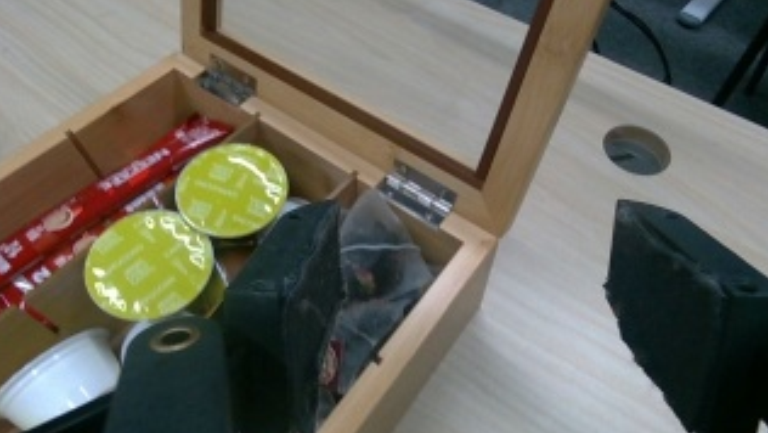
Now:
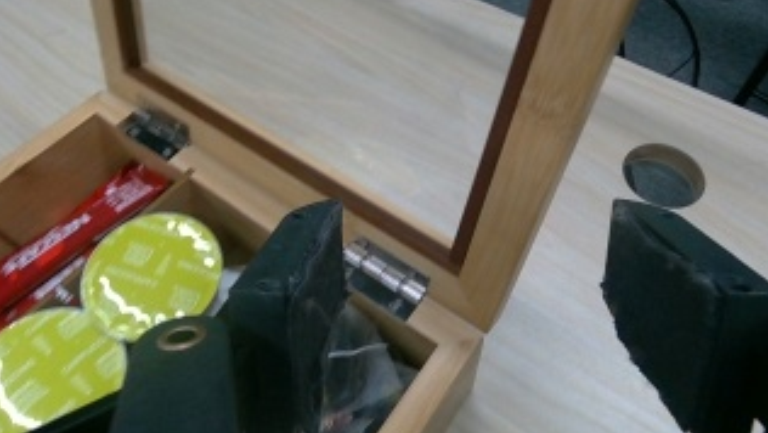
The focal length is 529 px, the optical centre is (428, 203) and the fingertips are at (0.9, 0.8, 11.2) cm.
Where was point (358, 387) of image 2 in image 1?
[396, 281]
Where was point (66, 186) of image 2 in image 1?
[145, 128]
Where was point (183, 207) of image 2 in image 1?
[254, 140]
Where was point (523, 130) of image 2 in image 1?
[540, 66]
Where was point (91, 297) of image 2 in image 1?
[183, 203]
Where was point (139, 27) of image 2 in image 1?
out of view
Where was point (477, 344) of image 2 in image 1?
[493, 245]
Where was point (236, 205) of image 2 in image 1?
[297, 140]
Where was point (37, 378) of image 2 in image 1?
[145, 258]
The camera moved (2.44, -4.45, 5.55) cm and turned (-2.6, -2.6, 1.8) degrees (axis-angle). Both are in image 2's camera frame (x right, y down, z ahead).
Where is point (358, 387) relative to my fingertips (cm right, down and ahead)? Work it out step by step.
In image 1: (396, 281)
Lens distortion: small
Without the rotation = (396, 281) rotated by (2.6, 2.6, -1.8) degrees = (422, 257)
Disparity in y = 257 - 387 = -130 px
Pixels from centre = 257 - 203 = 54 px
Depth = (focal length * move down - pixels from centre * move ahead) / disparity = (529 * (-4.45) - 54 * 5.55) / (-130) = (-2354.05 - 299.7) / (-130) = -2653.75 / (-130) = 20.4 cm
Right of the camera = (x - centre x) * depth / focal length = (358 - 428) * 20.4 / 529 = -2.7 cm
Down from the camera = (y - centre y) * depth / focal length = (387 - 203) * 20.4 / 529 = 7.1 cm
Offset = (right, down, depth) - fingertips = (-2.7, 7.1, 20.4) - (0.9, 0.8, 11.2) = (-3.6, 6.3, 9.2) cm
Between the fingers? no
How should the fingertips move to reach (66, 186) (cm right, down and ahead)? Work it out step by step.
In image 1: (145, 128)
Lens distortion: small
Without the rotation = (145, 128) rotated by (2.6, 2.6, -1.8) degrees = (171, 114)
Disparity in x = 171 - 66 = 105 px
Pixels from centre = 171 - 428 = -257 px
Depth = (focal length * move right - pixels from centre * move ahead) / disparity = (529 * 2.44 - (-257) * 5.55) / 105 = (1290.76 - (-1426.35)) / 105 = 2717.11 / 105 = 25.9 cm
Right of the camera: about -17.9 cm
Down from the camera: about -0.8 cm
Offset = (right, down, depth) - fingertips = (-17.9, -0.8, 25.9) - (0.9, 0.8, 11.2) = (-18.8, -1.6, 14.7) cm
Between the fingers? no
